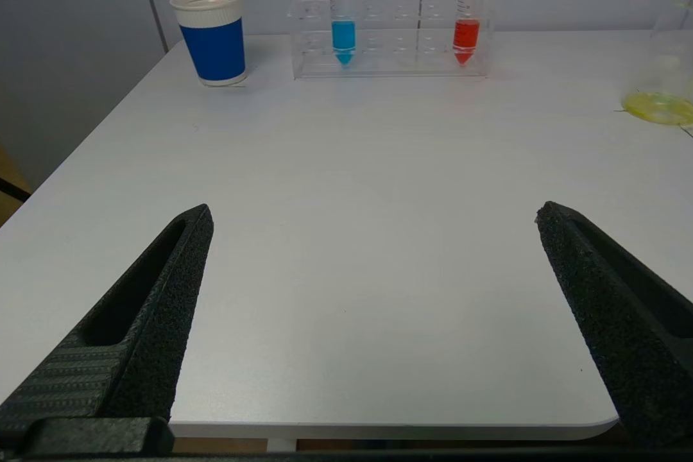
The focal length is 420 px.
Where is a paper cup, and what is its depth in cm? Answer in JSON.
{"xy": [210, 23], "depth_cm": 46.6}
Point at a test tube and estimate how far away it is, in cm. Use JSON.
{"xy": [339, 34], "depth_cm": 50.5}
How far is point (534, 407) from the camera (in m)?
0.21
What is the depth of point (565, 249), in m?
0.10
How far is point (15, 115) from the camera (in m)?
0.85
